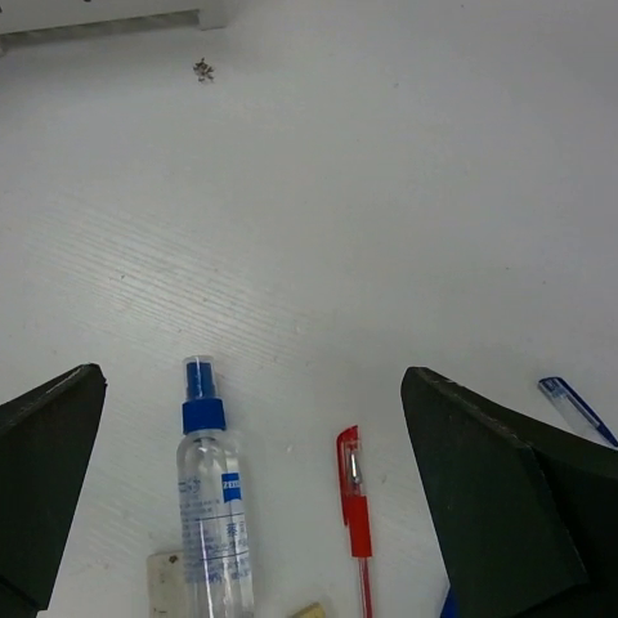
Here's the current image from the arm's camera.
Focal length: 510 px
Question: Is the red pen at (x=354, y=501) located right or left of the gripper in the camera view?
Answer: Right.

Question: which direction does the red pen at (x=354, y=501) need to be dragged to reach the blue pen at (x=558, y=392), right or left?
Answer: Right.

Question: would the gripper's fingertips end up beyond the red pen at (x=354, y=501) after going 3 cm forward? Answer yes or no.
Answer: Yes.

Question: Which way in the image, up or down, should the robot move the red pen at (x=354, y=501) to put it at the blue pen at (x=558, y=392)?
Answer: Up.

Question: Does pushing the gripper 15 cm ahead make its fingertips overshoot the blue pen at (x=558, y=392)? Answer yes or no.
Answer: Yes.

